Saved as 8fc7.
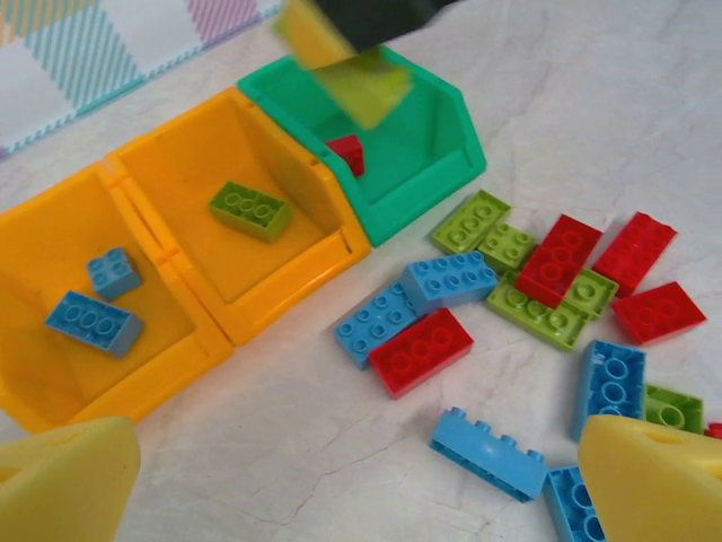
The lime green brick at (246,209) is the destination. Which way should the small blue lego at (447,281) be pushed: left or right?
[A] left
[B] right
[A] left
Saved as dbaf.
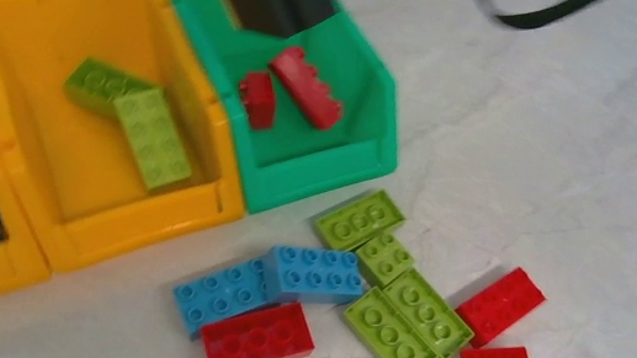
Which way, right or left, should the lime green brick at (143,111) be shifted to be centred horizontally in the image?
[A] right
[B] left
[A] right
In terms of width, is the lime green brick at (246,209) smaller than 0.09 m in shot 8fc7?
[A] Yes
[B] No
[A] Yes
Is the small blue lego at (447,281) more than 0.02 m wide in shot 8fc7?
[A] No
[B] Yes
[B] Yes
